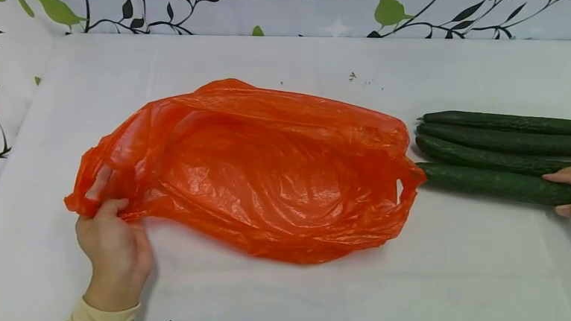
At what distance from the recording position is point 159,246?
45.7 centimetres

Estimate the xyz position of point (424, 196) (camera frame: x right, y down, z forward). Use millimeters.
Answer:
(180, 51, 488)

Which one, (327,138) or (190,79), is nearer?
(327,138)

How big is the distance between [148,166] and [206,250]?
0.475 ft

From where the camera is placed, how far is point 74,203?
1.174 feet

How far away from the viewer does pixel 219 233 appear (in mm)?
435

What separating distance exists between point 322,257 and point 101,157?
0.910 feet

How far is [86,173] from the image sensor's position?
1.114 feet

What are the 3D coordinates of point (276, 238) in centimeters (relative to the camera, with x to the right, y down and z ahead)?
(-1.1, 9.8, 41.5)

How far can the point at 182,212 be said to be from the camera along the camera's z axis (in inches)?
16.91

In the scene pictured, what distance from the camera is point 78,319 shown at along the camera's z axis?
343 millimetres

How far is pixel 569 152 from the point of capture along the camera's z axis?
1.725 ft

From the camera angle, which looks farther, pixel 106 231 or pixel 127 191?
pixel 127 191

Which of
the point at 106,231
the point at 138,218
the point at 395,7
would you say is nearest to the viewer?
the point at 106,231

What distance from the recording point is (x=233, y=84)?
490 mm

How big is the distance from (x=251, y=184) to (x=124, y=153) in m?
0.188

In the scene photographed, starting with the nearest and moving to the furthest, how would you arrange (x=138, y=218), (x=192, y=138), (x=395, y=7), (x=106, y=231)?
(x=106, y=231), (x=138, y=218), (x=192, y=138), (x=395, y=7)

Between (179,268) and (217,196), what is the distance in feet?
0.360

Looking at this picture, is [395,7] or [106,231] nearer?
[106,231]

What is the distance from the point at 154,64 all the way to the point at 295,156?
0.307 meters

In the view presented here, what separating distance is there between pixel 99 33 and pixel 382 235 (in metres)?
0.605

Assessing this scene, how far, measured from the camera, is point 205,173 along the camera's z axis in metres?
0.505

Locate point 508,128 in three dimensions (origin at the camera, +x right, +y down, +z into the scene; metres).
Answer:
(0.321, -0.053, 0.541)
